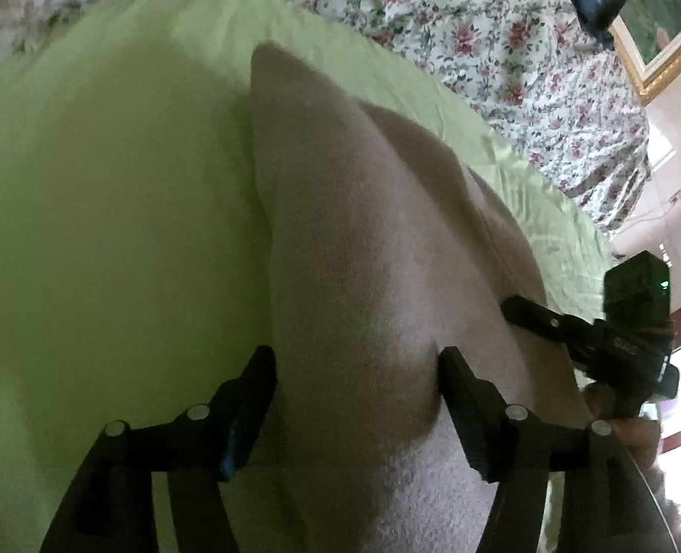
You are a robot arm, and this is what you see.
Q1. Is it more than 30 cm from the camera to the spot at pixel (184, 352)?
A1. no

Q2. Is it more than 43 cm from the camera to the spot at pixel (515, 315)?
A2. no

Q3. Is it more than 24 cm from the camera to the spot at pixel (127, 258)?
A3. no

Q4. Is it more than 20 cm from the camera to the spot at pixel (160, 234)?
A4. no

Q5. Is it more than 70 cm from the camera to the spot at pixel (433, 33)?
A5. no

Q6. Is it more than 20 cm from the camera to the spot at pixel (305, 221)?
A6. no

